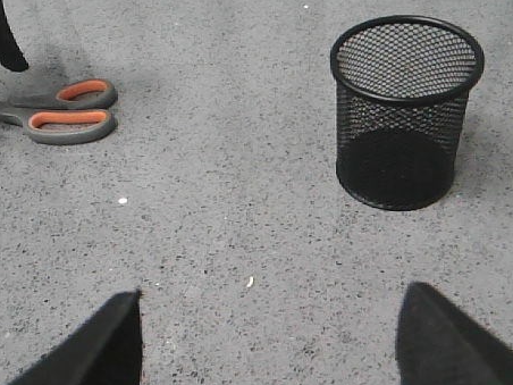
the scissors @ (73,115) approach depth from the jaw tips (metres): 0.345
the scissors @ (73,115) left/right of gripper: left
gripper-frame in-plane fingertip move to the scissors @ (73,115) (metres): left: 0.158, down: 0.042
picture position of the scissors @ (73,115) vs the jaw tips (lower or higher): higher
